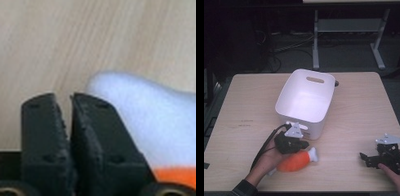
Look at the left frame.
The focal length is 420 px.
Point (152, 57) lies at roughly eighteen centimetres from the camera.
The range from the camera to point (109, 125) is nine centimetres.
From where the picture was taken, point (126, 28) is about nineteen centimetres away.
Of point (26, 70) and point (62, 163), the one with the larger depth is point (26, 70).
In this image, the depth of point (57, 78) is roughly seventeen centimetres.
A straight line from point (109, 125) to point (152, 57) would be nine centimetres long.
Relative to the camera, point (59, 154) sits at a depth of eight centimetres.
